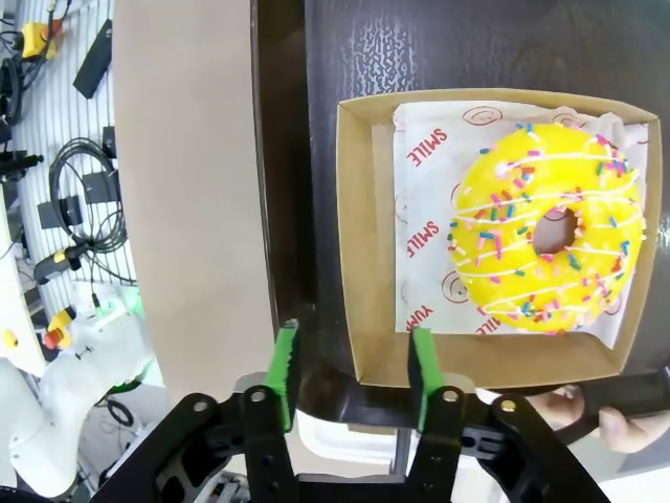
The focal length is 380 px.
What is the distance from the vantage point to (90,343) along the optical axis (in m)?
0.59

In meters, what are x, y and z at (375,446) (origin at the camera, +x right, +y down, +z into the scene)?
(0.054, 0.257, 0.481)

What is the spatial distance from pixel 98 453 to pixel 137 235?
114.13 inches

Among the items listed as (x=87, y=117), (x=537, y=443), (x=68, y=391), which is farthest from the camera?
(x=87, y=117)

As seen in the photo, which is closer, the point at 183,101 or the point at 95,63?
the point at 183,101

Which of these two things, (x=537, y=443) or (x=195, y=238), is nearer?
(x=537, y=443)

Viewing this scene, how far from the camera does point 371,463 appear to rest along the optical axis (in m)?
0.49

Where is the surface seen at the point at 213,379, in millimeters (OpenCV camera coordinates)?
(-183, 178, 528)

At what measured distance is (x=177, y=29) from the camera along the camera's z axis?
374 mm

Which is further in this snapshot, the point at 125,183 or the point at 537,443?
the point at 125,183

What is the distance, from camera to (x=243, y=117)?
0.40m

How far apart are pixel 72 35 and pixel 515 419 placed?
0.89 m

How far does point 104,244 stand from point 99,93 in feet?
0.97

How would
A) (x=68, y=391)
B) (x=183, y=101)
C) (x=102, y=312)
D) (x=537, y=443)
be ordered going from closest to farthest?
1. (x=537, y=443)
2. (x=183, y=101)
3. (x=68, y=391)
4. (x=102, y=312)

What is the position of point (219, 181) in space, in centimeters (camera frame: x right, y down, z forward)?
(-13.6, -9.1, 42.5)

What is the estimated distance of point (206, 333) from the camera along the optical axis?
500 millimetres

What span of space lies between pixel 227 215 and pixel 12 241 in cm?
70.7

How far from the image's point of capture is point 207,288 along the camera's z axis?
0.48m

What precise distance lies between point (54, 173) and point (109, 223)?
0.17 meters

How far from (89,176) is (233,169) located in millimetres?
417

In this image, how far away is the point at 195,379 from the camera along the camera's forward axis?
1.764 ft

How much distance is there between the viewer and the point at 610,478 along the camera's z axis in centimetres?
47.5

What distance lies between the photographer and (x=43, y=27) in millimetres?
501
